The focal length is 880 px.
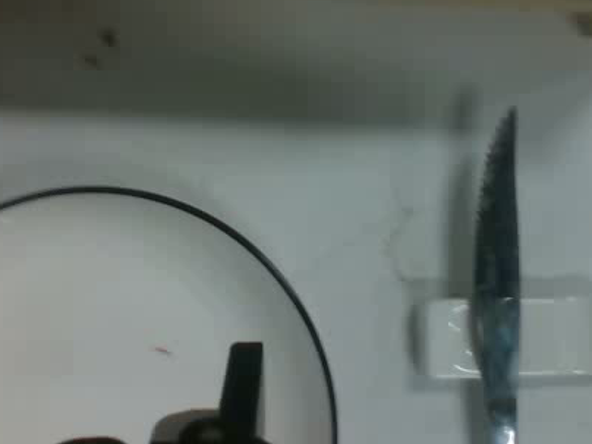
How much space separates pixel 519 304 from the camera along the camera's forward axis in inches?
12.33

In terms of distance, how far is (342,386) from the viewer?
332mm

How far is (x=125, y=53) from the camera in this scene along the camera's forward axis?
344mm

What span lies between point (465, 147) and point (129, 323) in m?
0.14

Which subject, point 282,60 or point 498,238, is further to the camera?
point 282,60

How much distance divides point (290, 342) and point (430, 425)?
0.06 meters

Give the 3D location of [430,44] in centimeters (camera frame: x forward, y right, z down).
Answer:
(34.2, 5.2, -6.9)

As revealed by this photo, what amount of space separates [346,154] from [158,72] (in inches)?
3.12

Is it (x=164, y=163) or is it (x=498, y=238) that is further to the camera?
(x=164, y=163)

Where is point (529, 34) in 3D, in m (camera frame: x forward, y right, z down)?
(0.341, 0.090, -0.073)

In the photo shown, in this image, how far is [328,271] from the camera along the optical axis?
335mm

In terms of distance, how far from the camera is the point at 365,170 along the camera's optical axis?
1.108 feet

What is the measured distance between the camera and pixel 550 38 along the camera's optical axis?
0.34 metres

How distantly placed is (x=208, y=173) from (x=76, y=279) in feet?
0.21

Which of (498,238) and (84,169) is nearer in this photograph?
(498,238)

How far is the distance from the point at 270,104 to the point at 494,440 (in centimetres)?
15.0

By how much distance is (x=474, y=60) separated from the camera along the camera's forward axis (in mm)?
341

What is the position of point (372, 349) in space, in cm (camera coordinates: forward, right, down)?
(33.2, 2.9, 4.8)

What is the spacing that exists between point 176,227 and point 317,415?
3.43 inches

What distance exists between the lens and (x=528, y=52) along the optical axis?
0.34 metres

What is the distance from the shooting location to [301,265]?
335 millimetres
